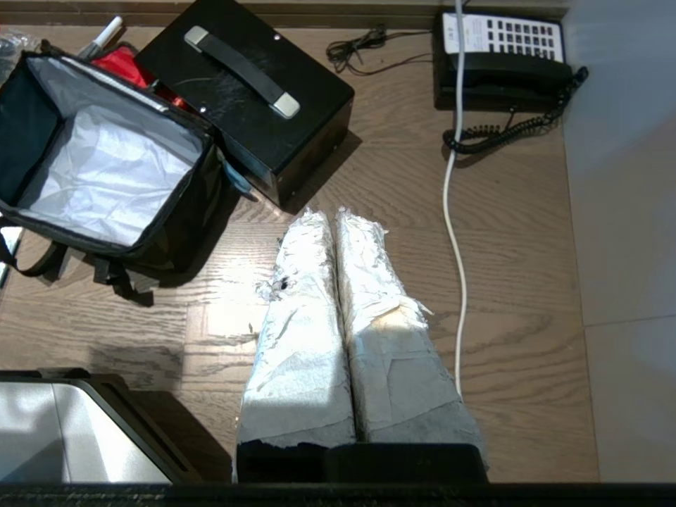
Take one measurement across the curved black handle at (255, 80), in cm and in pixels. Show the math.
Real size: about 19.0 cm
Edges: (189, 29), (296, 112)
Size in the image = sqrt((296 - 189)^2 + (112 - 29)^2) = 135 px
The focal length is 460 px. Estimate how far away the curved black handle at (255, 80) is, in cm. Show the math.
Distance from the camera = focal length * real size / size in the image = 460 * 19.0 / 135 = 64.7 cm
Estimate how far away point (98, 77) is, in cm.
62.9
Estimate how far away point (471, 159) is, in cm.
75.1
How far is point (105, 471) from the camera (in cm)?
42.3
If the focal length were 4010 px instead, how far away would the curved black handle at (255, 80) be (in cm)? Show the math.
Distance from the camera = focal length * real size / size in the image = 4010 * 19.0 / 135 = 564.4 cm
